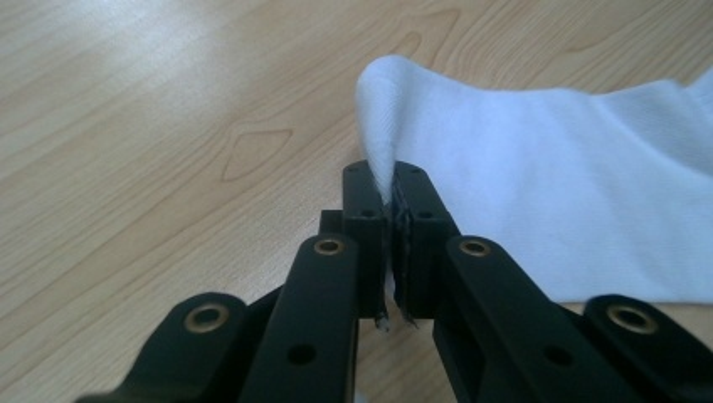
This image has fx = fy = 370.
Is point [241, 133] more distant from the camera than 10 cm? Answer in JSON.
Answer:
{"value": true}
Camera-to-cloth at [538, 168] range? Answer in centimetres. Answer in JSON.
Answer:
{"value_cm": 13.3}
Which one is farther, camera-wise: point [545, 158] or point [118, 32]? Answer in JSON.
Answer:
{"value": "point [118, 32]"}
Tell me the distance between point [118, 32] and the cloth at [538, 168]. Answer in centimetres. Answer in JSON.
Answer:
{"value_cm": 18.1}
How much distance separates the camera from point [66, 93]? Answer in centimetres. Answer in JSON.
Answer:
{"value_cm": 14.1}
